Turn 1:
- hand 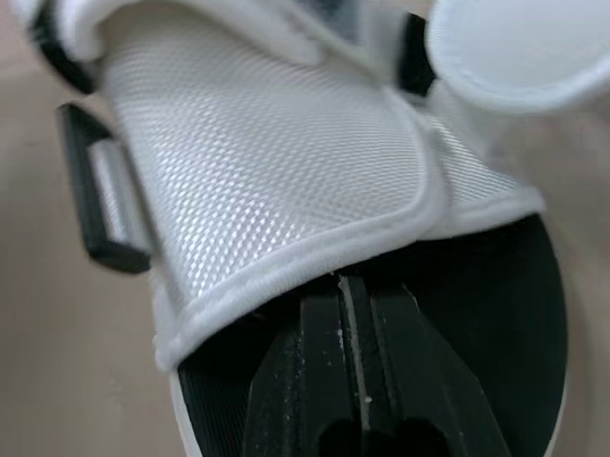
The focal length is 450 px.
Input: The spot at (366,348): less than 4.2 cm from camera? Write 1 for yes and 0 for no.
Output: 0
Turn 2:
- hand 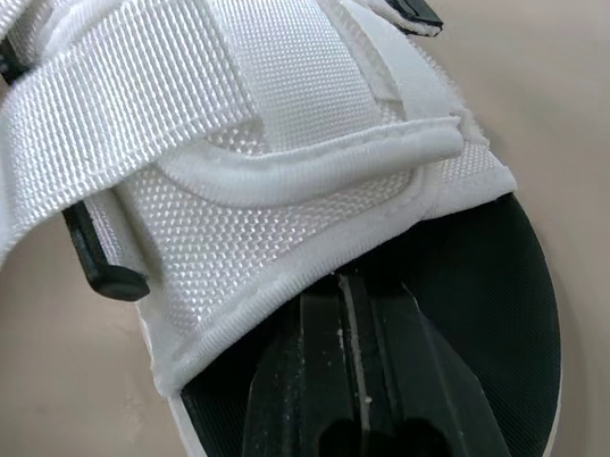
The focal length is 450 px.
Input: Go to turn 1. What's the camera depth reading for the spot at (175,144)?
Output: 9.1 cm
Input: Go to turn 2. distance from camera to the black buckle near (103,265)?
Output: 7.7 cm
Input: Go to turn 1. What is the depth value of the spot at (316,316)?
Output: 7.3 cm
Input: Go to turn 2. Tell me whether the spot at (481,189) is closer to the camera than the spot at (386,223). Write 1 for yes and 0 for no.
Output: 0
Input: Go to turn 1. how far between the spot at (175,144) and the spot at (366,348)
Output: 5.6 cm
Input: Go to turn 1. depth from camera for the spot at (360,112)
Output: 10.6 cm
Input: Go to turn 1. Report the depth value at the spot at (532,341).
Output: 10.6 cm
